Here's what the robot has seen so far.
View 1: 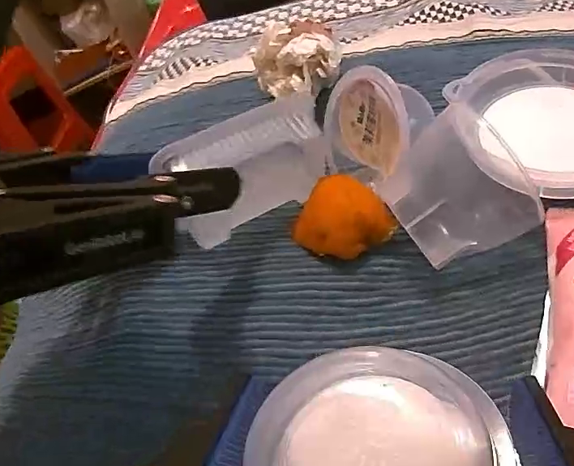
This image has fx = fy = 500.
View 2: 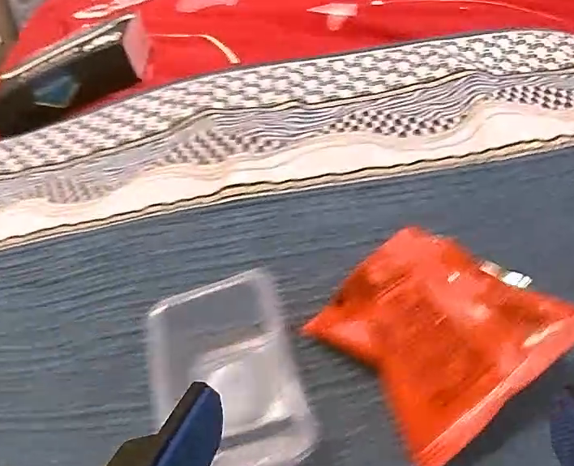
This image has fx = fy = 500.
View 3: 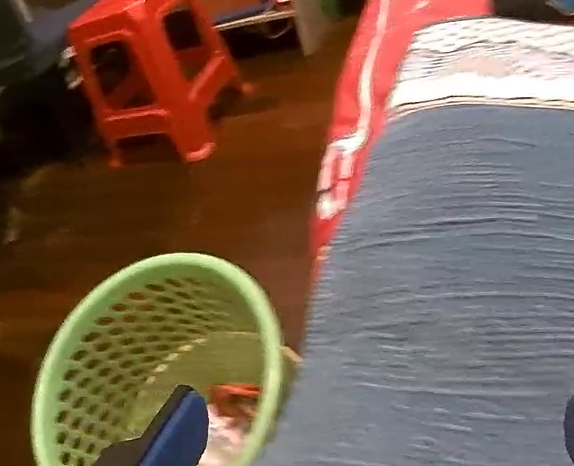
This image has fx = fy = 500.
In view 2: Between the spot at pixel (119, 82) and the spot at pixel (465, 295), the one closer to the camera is the spot at pixel (465, 295).
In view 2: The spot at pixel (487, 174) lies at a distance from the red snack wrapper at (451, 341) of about 0.140 m.
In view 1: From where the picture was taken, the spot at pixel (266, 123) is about 0.231 m away.
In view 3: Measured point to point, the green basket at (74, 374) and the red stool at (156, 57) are 0.904 m apart.
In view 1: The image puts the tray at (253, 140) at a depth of 0.227 m.
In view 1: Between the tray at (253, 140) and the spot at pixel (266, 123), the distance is 0.012 m.
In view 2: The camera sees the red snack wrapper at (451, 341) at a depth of 0.173 m.
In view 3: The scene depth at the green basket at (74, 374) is 0.480 m.
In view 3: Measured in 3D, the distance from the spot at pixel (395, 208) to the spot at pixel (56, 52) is 1.381 m.
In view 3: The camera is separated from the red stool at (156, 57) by 1.169 m.
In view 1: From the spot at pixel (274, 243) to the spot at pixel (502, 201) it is 0.109 m.
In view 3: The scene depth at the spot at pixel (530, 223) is 0.250 m.
